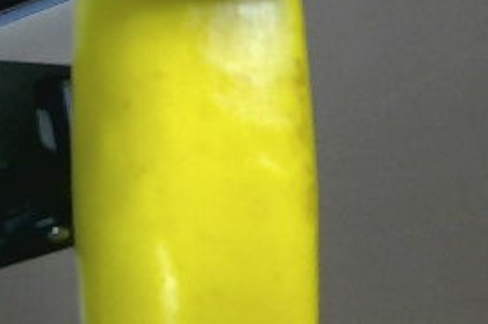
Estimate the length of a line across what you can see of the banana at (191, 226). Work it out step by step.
True size ≈ 3.6 cm
Edges: (77, 228), (316, 225)
Apparent size = √((316 - 77)² + (228 - 225)²) = 239 px
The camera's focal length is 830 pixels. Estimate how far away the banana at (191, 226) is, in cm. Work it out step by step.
Depth = focal length · true size / apparent size = 830 · 3.6 / 239 = 12.5 cm
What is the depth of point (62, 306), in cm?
53.6
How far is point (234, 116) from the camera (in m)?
0.123
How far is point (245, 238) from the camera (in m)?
0.120
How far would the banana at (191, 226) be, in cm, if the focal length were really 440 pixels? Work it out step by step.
Depth = focal length · true size / apparent size = 440 · 3.6 / 239 = 6.6 cm
